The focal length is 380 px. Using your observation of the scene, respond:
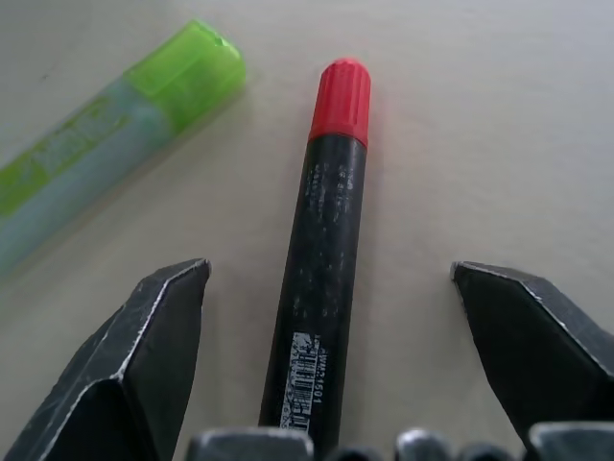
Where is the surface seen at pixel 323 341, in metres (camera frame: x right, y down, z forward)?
(0.005, 0.025, 0.084)

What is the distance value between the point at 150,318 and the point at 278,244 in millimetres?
53

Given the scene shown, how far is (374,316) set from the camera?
0.105 meters

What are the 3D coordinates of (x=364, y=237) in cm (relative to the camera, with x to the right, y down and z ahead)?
(1.9, 0.2, 11.3)

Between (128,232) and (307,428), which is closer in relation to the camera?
(307,428)

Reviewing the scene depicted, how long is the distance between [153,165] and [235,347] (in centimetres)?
6.9

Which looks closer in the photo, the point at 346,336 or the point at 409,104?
the point at 346,336

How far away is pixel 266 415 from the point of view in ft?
0.265

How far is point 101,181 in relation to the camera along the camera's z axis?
4.84 inches

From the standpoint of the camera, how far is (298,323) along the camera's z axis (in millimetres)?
85

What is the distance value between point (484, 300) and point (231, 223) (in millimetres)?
74

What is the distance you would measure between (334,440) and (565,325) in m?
0.050

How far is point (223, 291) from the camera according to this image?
109 mm

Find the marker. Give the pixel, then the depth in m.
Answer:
(320,258), 0.091 m

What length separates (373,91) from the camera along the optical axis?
5.19 inches

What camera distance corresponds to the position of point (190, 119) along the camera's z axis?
0.424 feet

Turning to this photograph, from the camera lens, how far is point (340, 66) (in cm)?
12.2

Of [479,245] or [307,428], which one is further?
[479,245]
